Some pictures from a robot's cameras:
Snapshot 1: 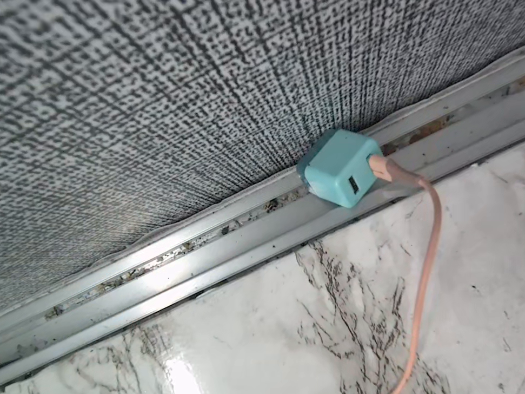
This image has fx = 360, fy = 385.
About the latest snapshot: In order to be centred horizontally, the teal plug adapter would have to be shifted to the left.
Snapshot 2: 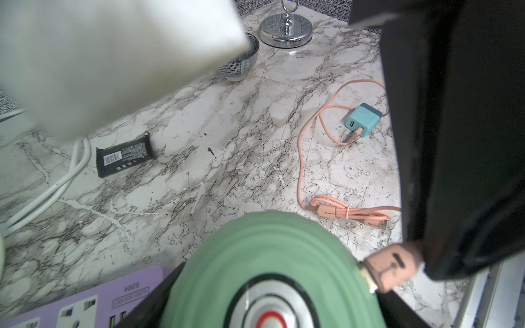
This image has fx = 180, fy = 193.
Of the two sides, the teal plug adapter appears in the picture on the right.
